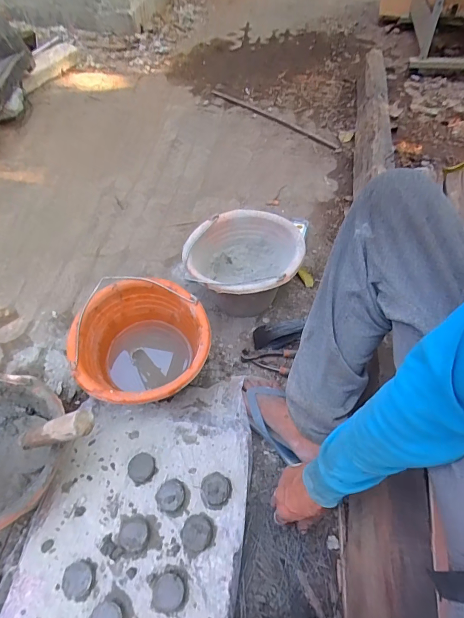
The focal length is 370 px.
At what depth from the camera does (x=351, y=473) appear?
471mm

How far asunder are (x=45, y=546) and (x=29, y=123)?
1.502 m

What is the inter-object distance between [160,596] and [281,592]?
19.6 cm

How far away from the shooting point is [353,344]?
54.2 centimetres

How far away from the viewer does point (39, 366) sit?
2.654 feet

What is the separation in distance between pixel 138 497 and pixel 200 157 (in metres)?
1.134

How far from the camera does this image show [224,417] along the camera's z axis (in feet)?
2.293

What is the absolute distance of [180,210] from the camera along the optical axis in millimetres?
1152

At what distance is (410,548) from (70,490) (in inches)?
20.36

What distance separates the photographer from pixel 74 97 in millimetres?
1637

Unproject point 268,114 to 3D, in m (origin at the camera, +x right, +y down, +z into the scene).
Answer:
(0.145, -0.777, 1.475)

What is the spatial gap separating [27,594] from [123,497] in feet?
0.559

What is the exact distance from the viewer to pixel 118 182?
120.0cm

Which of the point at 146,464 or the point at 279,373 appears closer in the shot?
the point at 146,464

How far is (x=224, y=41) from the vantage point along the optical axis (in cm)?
204.4

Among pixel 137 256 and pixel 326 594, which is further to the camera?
pixel 137 256

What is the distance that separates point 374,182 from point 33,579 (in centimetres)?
72.8

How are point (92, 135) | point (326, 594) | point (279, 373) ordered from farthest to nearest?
point (92, 135)
point (279, 373)
point (326, 594)

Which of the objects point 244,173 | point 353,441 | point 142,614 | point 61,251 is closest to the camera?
point 353,441

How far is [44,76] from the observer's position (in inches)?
65.22

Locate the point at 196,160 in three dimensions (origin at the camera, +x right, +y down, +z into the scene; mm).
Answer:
(-127, -536, 1331)

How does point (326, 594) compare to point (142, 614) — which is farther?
point (326, 594)

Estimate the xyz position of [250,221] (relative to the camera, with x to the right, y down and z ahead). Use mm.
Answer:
(44, -208, 884)
